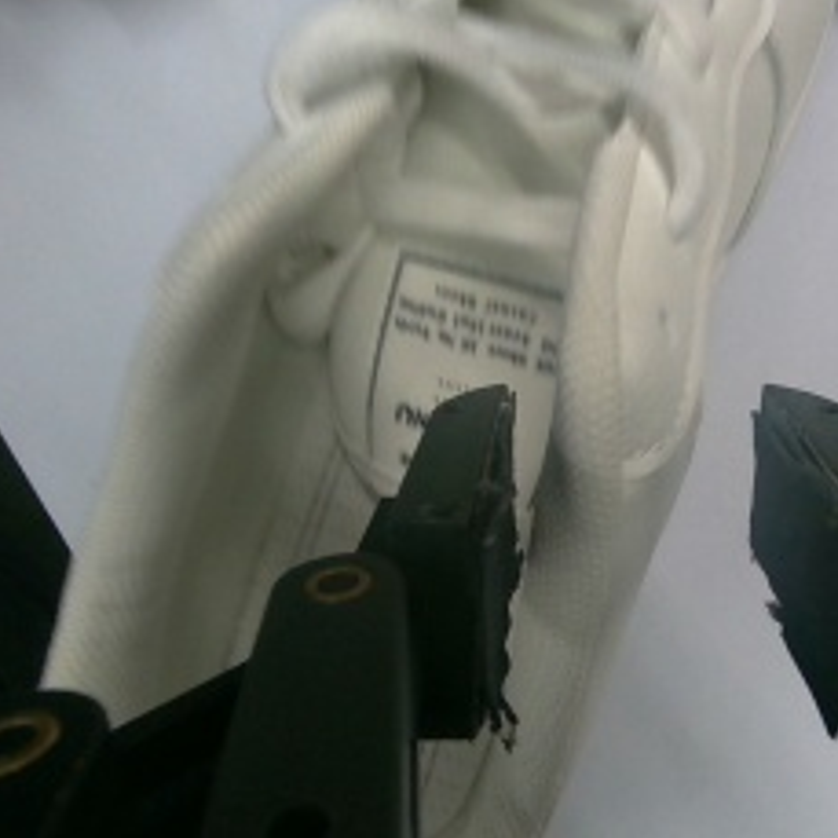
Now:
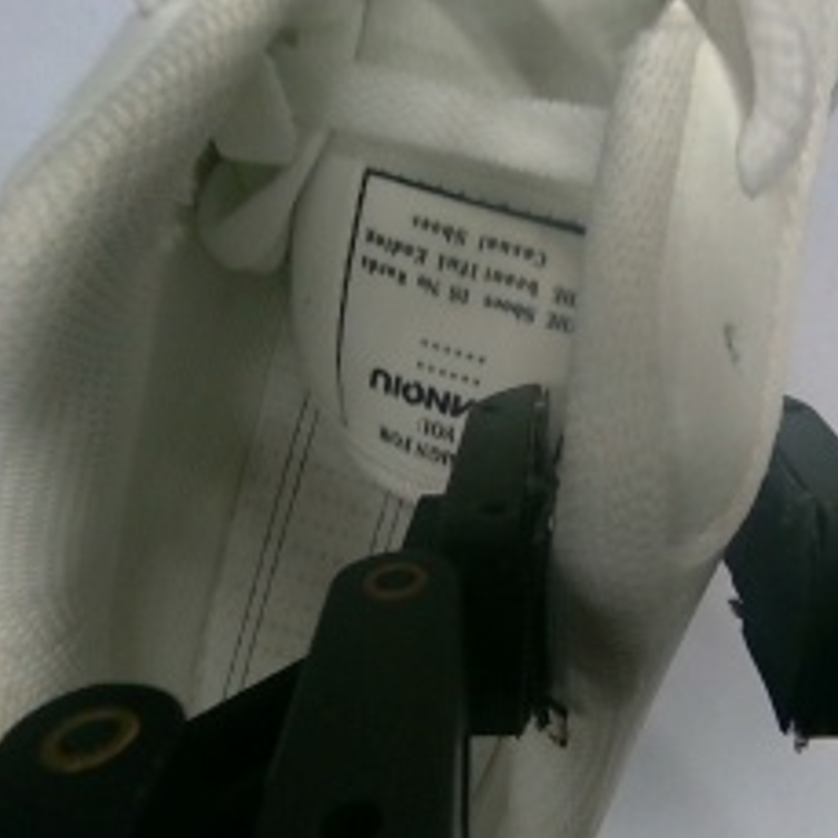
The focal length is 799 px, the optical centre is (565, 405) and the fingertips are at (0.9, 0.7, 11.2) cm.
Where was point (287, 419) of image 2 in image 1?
[315, 464]
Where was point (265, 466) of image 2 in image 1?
[294, 506]
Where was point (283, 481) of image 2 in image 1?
[308, 519]
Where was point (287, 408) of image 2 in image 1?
[316, 455]
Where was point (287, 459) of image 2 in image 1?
[313, 499]
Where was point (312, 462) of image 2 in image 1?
[335, 503]
